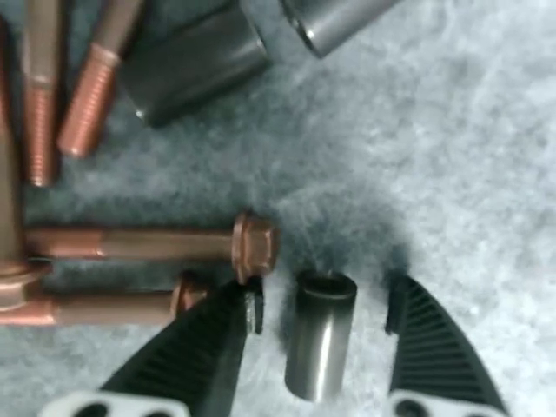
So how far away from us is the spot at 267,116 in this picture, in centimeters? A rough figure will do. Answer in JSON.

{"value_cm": 10}

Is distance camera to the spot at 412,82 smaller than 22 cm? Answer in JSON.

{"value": true}

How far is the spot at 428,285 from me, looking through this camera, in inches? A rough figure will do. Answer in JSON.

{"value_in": 4}

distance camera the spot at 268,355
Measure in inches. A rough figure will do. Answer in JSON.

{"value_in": 5}

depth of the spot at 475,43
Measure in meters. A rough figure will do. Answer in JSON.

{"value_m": 0.10}

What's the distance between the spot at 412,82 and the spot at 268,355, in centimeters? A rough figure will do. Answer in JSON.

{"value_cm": 9}

